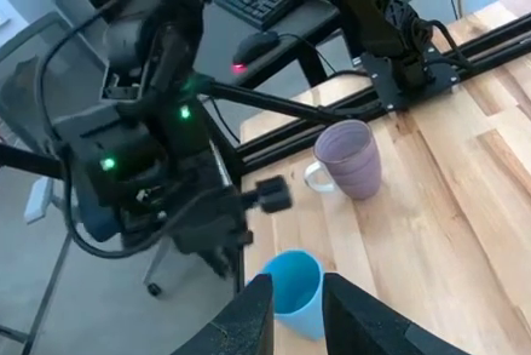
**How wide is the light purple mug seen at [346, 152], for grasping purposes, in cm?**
9.2 cm

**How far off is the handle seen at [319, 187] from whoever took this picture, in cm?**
60.0 cm

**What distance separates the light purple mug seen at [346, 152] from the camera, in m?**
0.581 m

